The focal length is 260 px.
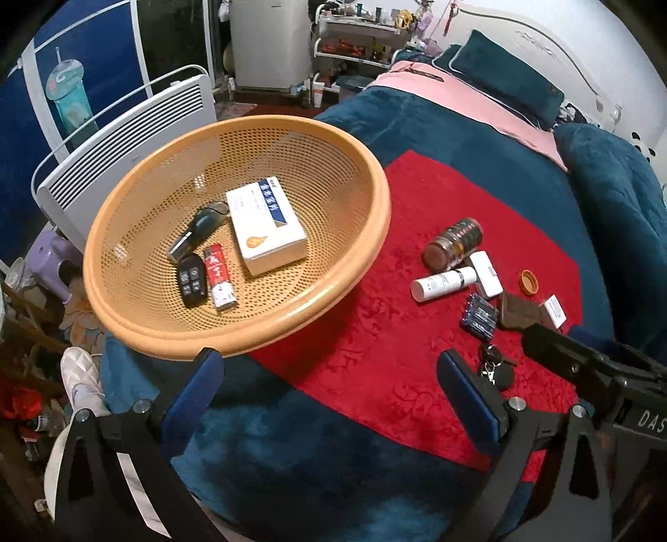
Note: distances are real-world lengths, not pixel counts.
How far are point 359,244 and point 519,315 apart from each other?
27.4 cm

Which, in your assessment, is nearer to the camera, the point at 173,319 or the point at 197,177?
the point at 173,319

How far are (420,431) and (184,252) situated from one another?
304 mm

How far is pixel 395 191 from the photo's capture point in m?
0.347

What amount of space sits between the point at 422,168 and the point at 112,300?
1.494 ft

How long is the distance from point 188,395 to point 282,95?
5.852 ft

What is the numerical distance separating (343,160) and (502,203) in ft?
1.156

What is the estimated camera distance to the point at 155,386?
0.190 metres

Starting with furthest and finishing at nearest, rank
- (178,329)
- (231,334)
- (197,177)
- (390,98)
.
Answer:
1. (390,98)
2. (197,177)
3. (178,329)
4. (231,334)

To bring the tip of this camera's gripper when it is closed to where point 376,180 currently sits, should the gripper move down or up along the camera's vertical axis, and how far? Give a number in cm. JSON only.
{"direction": "up", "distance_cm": 11.1}

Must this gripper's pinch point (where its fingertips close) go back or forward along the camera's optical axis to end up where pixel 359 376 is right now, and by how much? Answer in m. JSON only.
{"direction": "forward", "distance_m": 0.086}

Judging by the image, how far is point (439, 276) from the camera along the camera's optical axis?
0.268m

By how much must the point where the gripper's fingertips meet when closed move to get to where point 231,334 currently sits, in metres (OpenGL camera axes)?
(-0.049, 0.007, 0.013)

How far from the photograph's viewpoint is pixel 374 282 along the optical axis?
267 millimetres

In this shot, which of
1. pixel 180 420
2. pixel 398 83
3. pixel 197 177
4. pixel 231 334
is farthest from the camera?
pixel 398 83

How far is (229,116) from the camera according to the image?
1332 millimetres

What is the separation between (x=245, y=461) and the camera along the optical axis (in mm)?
170

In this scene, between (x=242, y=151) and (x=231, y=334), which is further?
(x=242, y=151)

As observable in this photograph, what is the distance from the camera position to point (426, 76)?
80.4cm

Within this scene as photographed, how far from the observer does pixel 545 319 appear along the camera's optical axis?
279mm

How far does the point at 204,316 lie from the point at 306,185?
7.10 inches

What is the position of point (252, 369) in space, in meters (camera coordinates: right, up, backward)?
(-0.070, -0.080, -0.207)

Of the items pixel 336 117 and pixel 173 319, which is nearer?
pixel 173 319

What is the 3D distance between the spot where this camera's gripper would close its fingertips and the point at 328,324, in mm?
107

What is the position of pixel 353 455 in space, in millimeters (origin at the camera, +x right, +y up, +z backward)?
(18, -152, -181)

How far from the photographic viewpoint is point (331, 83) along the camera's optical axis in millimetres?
1322

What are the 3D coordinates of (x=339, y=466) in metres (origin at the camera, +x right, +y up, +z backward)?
(0.005, -0.160, -0.176)
